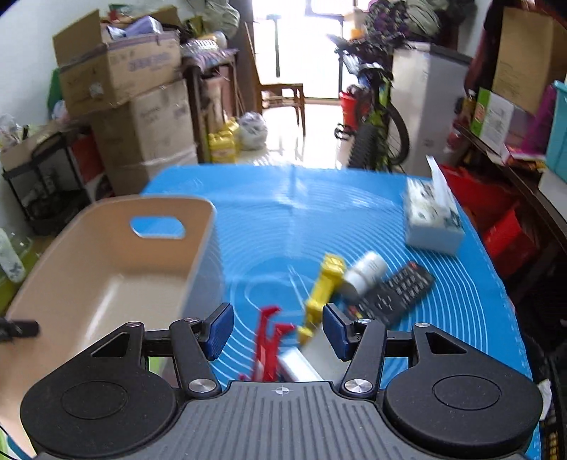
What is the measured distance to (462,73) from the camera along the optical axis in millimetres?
884

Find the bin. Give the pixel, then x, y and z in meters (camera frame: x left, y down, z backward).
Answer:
[198,209], at (0.090, -0.045, -0.280)

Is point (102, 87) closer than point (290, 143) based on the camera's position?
Yes

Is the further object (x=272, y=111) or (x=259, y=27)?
(x=272, y=111)

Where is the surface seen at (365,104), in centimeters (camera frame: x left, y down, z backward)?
(-52.1, -90.0, -140.6)

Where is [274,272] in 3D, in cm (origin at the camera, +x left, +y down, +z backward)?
(1.0, 3.0, -35.3)

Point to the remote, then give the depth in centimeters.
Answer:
(397, 294), 29.4 centimeters

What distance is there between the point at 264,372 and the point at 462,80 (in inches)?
59.93

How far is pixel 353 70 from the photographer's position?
1.16 m

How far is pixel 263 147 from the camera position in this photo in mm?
1791

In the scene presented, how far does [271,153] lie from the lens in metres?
1.73

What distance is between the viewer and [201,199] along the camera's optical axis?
0.894 feet

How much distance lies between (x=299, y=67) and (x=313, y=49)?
0.965 ft

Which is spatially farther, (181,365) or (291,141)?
(291,141)

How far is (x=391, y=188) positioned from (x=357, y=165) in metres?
0.15

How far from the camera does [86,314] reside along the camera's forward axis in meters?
0.28

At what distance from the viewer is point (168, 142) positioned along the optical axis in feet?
3.19

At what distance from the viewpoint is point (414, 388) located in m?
0.05

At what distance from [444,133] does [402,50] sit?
26.89 inches
